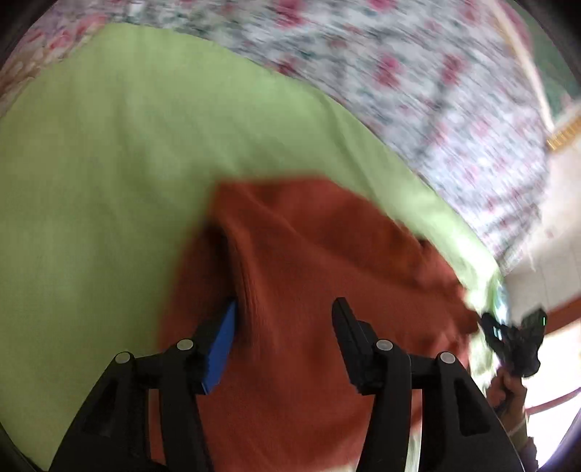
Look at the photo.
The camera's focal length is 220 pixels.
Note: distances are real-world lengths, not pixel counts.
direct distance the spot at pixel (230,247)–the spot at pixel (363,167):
204 mm
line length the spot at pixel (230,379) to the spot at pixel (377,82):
345 mm
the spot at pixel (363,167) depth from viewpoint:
259 mm
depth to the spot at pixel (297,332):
145 mm
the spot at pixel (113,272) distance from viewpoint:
114 mm
